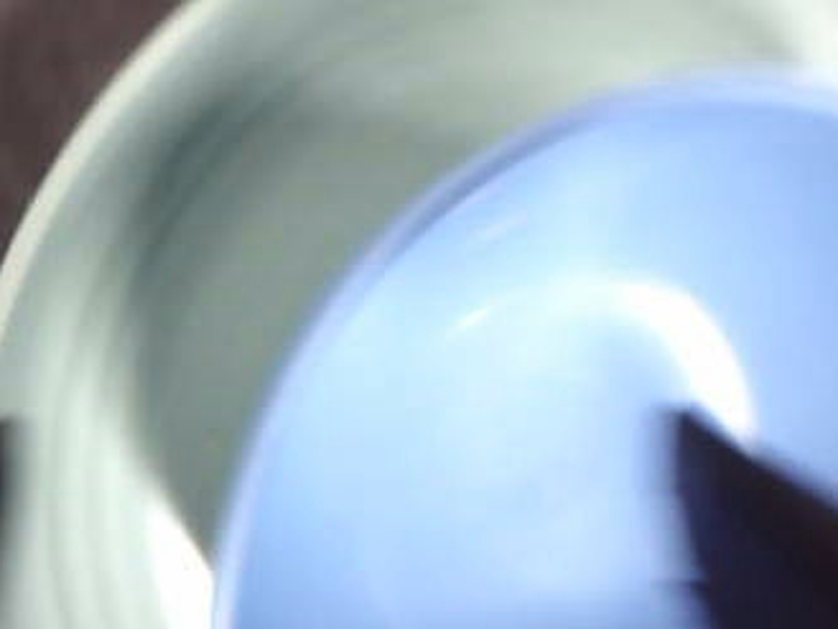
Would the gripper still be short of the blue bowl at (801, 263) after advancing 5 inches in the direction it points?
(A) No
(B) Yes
(A) No
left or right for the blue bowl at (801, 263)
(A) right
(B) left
(A) right
